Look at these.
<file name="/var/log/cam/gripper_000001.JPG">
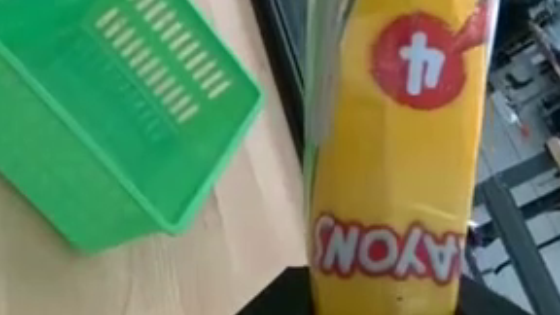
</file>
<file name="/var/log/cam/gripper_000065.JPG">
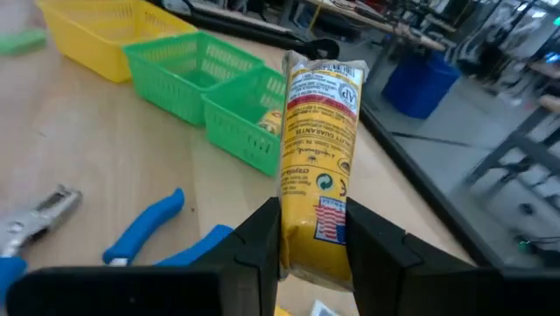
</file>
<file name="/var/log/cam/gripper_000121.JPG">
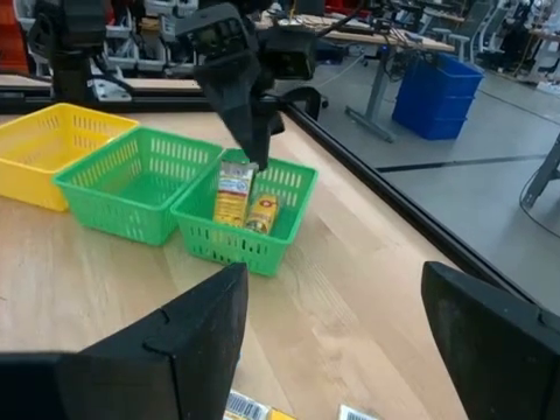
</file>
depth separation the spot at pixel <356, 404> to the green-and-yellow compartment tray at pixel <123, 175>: 7 in.
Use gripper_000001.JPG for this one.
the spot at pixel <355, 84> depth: 3 in.
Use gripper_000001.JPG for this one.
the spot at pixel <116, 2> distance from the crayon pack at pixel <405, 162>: 12 in.
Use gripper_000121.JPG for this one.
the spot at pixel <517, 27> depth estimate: 181 in.
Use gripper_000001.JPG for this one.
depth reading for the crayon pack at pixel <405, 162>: 3 in.
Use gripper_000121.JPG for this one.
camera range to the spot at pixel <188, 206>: 15 in.
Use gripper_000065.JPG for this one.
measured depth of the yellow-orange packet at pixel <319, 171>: 4 in.
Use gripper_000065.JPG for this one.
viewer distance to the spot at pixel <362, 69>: 5 in.
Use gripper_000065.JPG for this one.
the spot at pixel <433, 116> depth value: 134 in.
